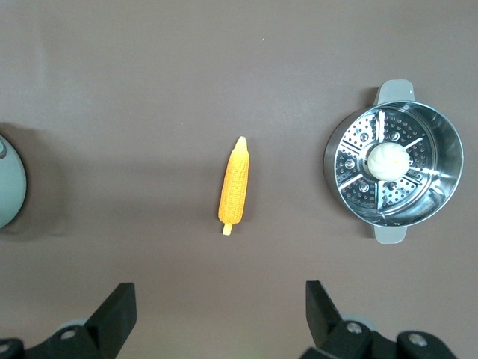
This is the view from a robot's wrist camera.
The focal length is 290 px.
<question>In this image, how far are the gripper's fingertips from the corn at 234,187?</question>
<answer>about 406 mm</answer>
